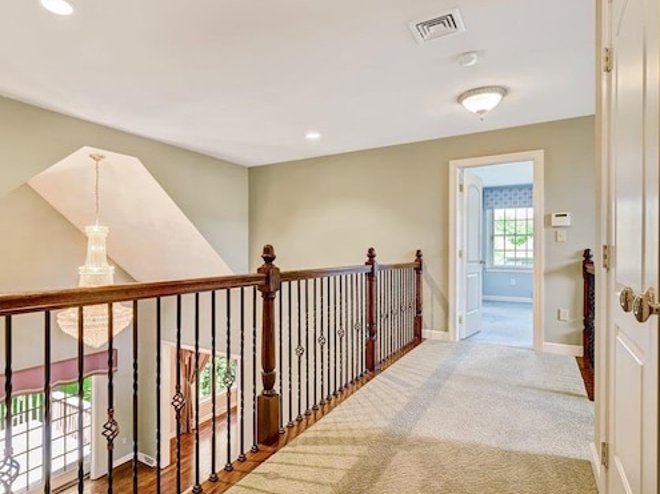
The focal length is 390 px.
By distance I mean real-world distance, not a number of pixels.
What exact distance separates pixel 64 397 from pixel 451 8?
7045 mm

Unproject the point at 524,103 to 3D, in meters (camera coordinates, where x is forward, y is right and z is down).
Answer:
(3.48, 1.63, -1.22)

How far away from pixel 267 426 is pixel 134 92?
2.63 meters

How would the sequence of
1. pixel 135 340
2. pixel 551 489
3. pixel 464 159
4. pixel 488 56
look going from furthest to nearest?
pixel 464 159 > pixel 488 56 > pixel 551 489 > pixel 135 340

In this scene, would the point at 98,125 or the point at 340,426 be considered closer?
the point at 340,426

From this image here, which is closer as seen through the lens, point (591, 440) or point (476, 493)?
point (476, 493)

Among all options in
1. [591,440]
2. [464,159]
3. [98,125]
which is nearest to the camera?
[591,440]

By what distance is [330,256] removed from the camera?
5160 millimetres

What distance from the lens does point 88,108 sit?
10.4 ft

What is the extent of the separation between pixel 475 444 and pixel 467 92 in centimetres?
249

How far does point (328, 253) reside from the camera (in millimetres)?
5170

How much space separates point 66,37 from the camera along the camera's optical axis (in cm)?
216

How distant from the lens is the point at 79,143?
3409 mm

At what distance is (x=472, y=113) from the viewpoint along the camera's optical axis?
12.0 ft

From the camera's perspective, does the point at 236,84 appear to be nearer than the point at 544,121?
Yes

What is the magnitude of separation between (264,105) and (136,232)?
9.99ft

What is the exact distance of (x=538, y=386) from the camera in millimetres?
2944

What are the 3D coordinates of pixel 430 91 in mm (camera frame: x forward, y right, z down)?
(3152, 770, -1223)

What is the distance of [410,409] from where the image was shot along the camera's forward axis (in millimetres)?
2504

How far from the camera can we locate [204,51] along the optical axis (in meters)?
2.43

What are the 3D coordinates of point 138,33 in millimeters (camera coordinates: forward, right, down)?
(2184, -1118, -1239)

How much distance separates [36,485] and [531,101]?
753 centimetres

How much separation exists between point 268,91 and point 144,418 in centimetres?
592
